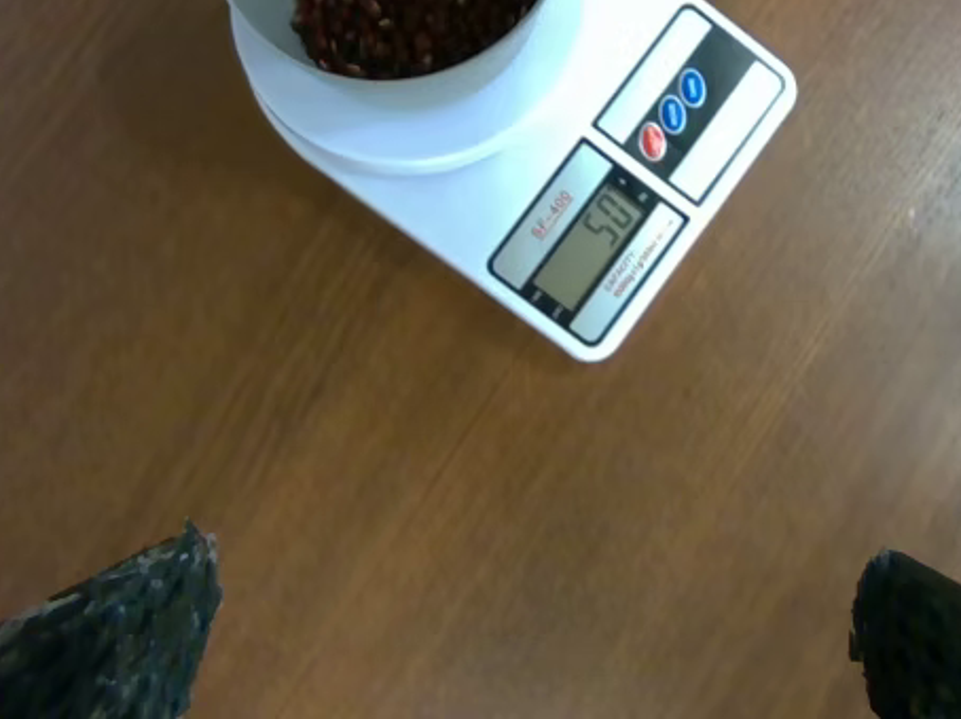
<question>For the fingertips to meet the scale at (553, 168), what sideways, vertical and forward/back shift is required? Measure in inches. Reply in plain English.</question>
<answer>About 0.1 inches to the right, 0.5 inches up and 8.3 inches forward.</answer>
<question>Please report the distance between the fingertips and the display. Measure in inches. Reply in plain English.</question>
<answer>Something like 8.1 inches.</answer>
